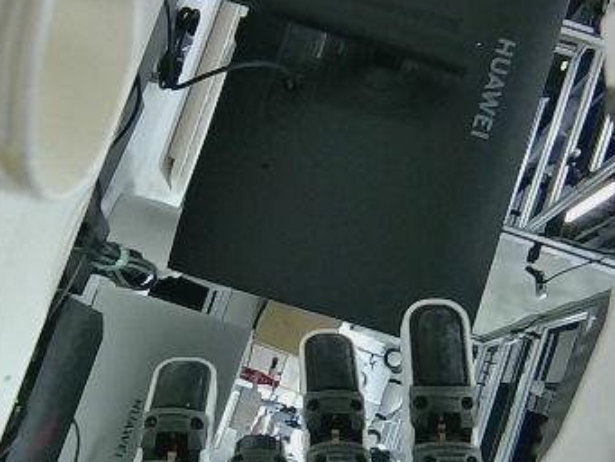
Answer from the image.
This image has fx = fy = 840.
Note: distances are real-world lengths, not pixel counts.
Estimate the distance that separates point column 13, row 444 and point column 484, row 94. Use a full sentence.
The distance of point column 13, row 444 from point column 484, row 94 is about 22.0in.
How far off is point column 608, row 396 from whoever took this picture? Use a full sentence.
The camera's distance to point column 608, row 396 comes out to 3.4in.
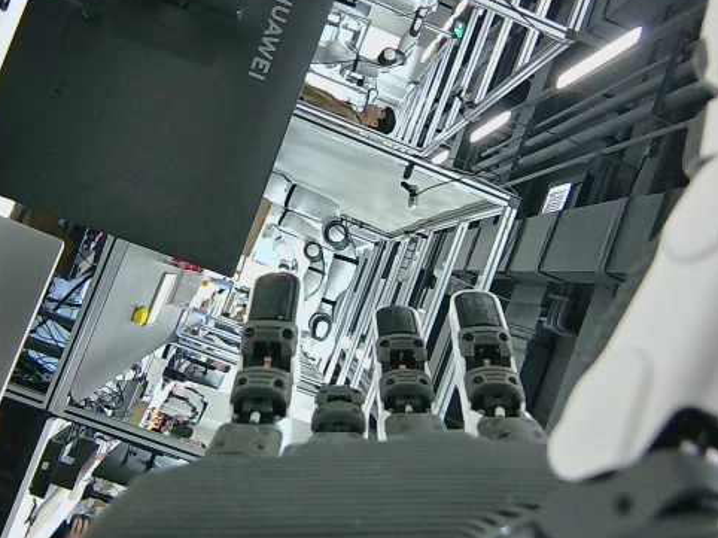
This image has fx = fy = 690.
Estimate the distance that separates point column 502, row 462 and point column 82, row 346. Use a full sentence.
The distance of point column 502, row 462 from point column 82, row 346 is about 87.8in.
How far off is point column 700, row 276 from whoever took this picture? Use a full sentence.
The camera's distance to point column 700, row 276 comes out to 3.6in.
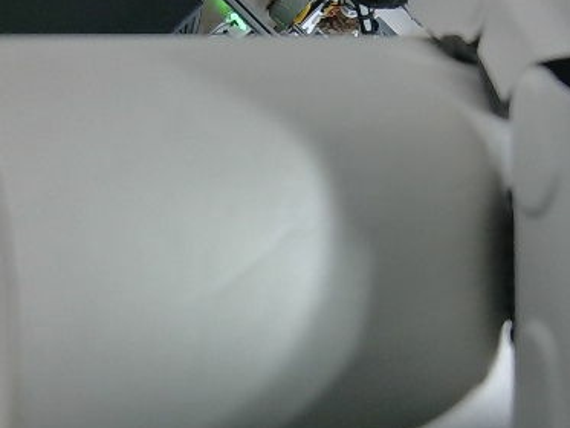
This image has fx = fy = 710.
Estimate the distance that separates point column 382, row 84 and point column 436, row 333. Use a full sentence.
The distance of point column 382, row 84 from point column 436, row 333 is about 1.5in.
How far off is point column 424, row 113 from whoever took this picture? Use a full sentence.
The camera's distance to point column 424, row 113 comes out to 4.1in.
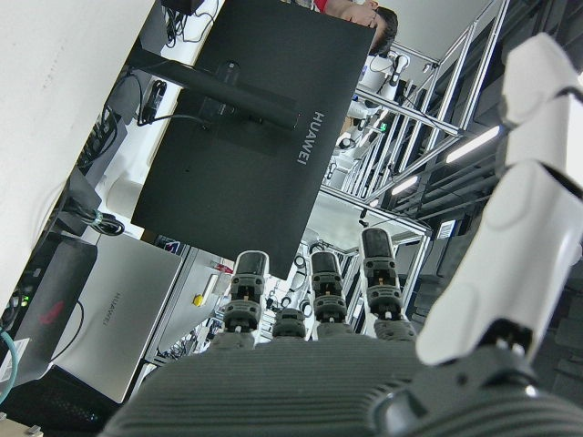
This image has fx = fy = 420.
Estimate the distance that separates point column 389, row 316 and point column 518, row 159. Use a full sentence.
The distance of point column 389, row 316 from point column 518, row 159 is about 4.8in.
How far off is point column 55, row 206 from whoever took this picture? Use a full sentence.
The camera's distance to point column 55, row 206 comes out to 22.7in.
